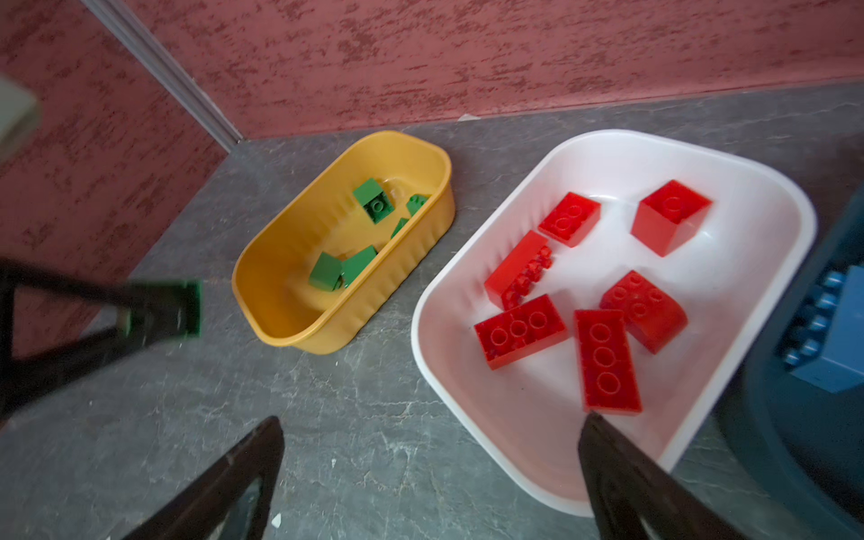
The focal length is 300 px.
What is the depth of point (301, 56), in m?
0.484
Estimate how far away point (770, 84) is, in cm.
32.1
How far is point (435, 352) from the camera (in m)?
0.228
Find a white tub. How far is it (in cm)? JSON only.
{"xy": [727, 274], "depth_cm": 22.2}
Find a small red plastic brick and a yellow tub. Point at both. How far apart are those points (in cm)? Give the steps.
Small red plastic brick: pixel (526, 329), depth ≈ 23.4 cm
Yellow tub: pixel (286, 250), depth ≈ 37.3 cm
Difference in the image plane ≈ 25.7 cm
Depth difference = 37.3 − 23.4 = 13.9 cm
Distance = √(difference in the image plane² + depth difference²) = √(25.7² + 13.9²) = 29.2 cm
